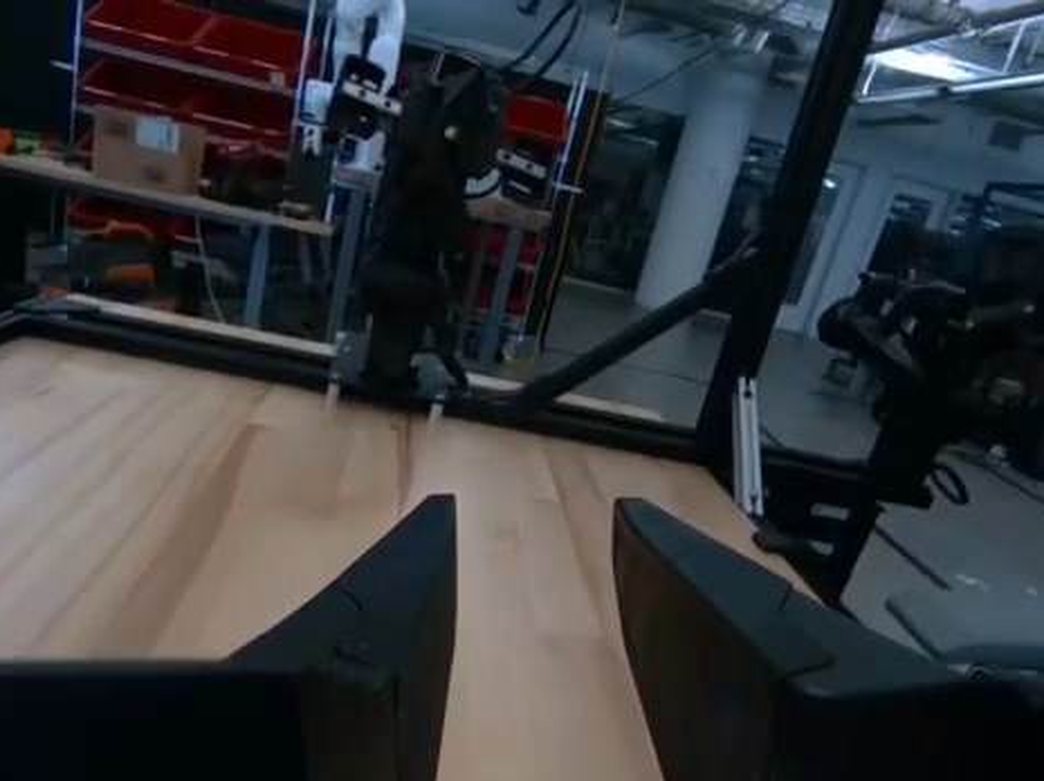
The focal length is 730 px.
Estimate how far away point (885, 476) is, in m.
0.83
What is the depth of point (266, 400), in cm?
69.7
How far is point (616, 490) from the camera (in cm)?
68.6
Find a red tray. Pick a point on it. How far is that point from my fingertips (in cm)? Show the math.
Where the fingertips would meet: pixel (552, 537), depth ≈ 11.0 cm
Red tray: pixel (248, 48), depth ≈ 375.7 cm
Ahead = object depth - fingertip depth = 375.7 - 11.0 = 364.7 cm
Right of the fingertips ≈ -124.4 cm
Down from the fingertips ≈ -190.6 cm
Distance = √(ahead² + right² + down²) = √(364.7² + (-124.4)² + (-190.6)²) = 429.9 cm
